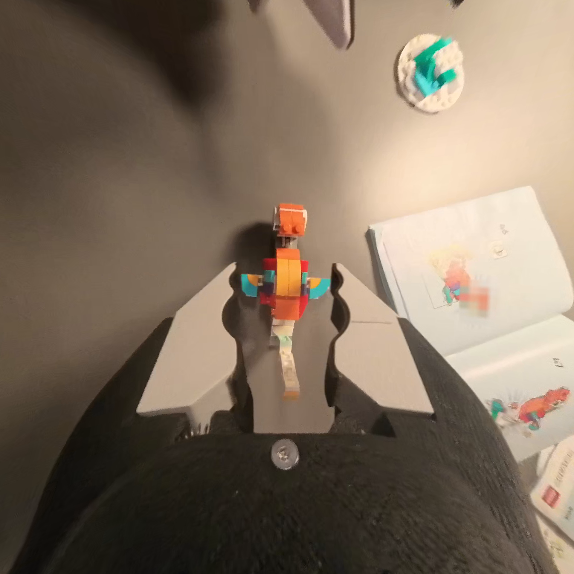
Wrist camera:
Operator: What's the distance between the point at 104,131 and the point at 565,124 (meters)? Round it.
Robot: ~0.41 meters
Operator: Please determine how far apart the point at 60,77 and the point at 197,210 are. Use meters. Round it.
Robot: ~0.12 meters
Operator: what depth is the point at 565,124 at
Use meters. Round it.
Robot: ~0.24 meters
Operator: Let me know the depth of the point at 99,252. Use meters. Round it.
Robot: ~0.17 meters
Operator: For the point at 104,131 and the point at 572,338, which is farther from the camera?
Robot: The point at 572,338
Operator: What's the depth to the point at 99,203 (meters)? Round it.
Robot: ~0.17 meters
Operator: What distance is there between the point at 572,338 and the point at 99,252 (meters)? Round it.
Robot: ~0.39 meters
